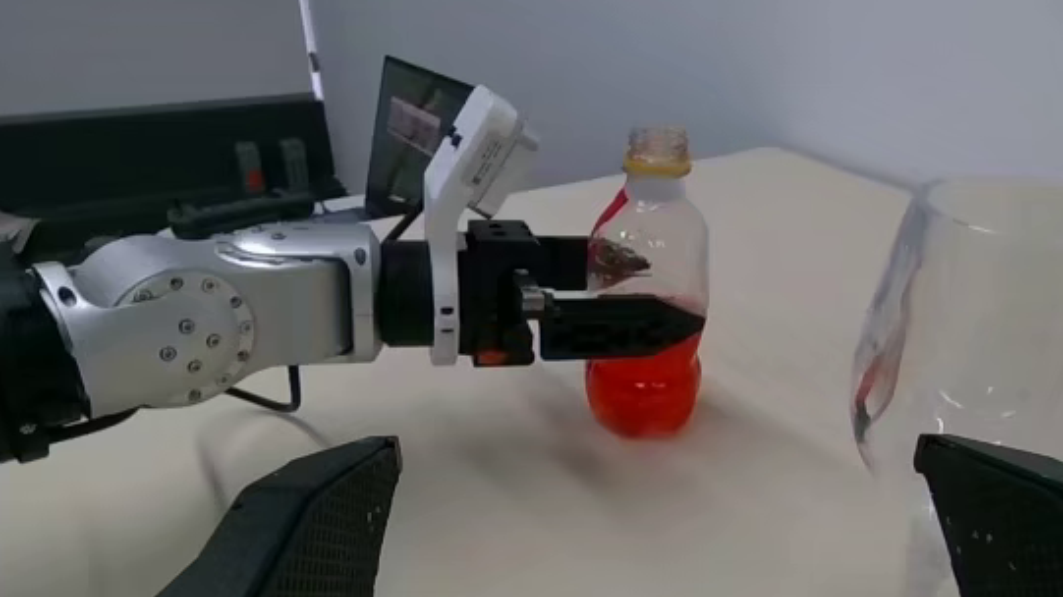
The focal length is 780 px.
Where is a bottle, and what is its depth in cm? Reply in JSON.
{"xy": [641, 397], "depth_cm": 40.5}
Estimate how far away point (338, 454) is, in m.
0.088
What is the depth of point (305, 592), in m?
0.070
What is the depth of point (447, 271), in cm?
34.0
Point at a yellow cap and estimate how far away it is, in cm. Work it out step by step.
Location: (659, 150)
Edge pixels: (627, 152), (688, 152)
Size in the image = 688 - 627 = 61 px
Actual size ≈ 2.9 cm
Depth = focal length · actual size / size in the image = 780 · 2.9 / 61 = 37.1 cm
